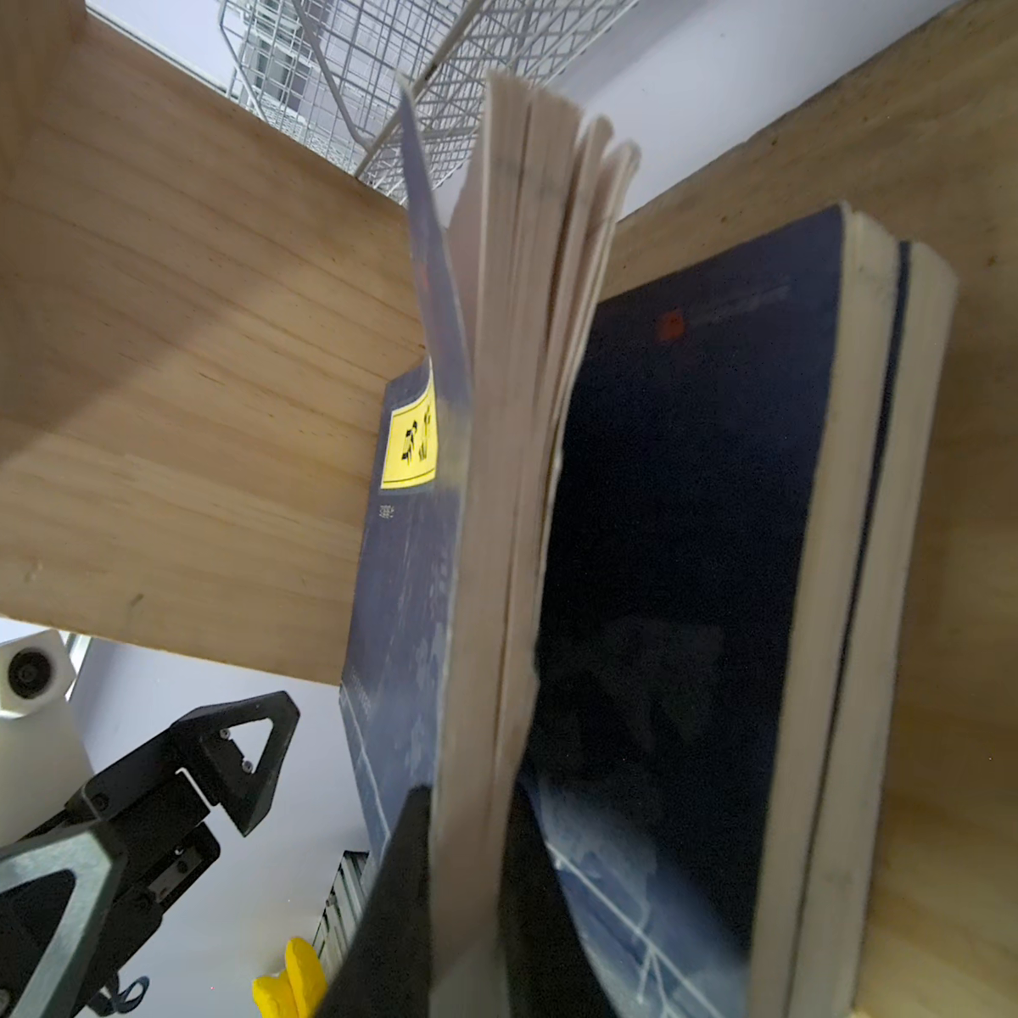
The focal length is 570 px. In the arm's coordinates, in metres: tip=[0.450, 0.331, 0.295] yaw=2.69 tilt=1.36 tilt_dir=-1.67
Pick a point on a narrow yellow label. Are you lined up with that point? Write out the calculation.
Narrow yellow label: at (410, 450)
Where the gripper would land if lowered vertically: (639, 842)
Gap right in the image ≈ -0.041 m
Gap up in the image ≈ 0.115 m
Image right, in the arm's axes = (cos(yaw), sin(yaw)) = (cos(2.69), sin(2.69)) = (-0.900, 0.436)
Image up, in the arm's axes = (-sin(yaw), cos(yaw)) = (-0.436, -0.900)
Move = gap right × image right + gap up × image up = -0.041 × (-0.900, 0.436) + 0.115 × (-0.436, -0.900) = (-0.013, -0.121) m
Target = tip + move = (0.450, 0.331) + (-0.013, -0.121) = (0.437, 0.210) m
Distance to move = √((-0.013)² + (-0.121)²) = 0.122 m
Lined up (within 0.02 m)? 0.122 ≥ 0.02, so no
